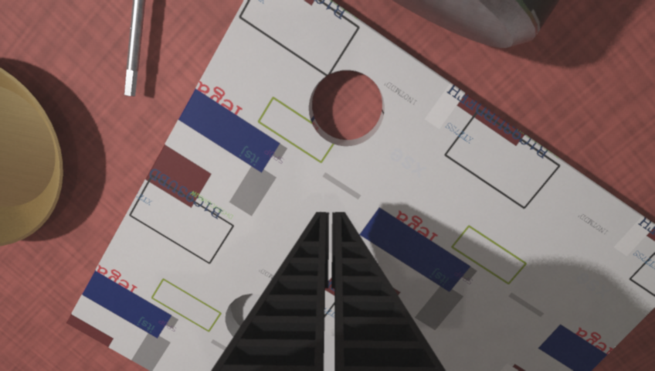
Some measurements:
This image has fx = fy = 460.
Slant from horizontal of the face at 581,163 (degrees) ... 0
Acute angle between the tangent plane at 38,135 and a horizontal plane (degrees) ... 0
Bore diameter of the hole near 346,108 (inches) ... 1.1
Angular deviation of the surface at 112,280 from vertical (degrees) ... 90
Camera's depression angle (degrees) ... 74
